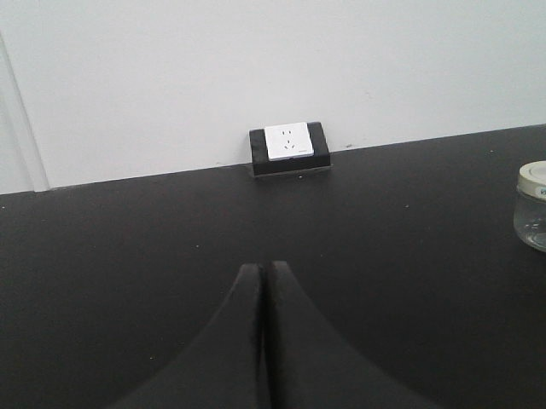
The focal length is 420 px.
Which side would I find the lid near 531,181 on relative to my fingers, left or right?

right

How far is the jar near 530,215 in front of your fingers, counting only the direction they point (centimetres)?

28.4 cm

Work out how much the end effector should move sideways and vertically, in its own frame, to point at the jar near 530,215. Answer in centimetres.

right by 27.9 cm and down by 11.8 cm

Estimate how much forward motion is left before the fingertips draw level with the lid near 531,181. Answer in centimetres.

28.7 cm

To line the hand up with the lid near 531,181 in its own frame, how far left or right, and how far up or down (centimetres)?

right by 27.4 cm and down by 8.1 cm

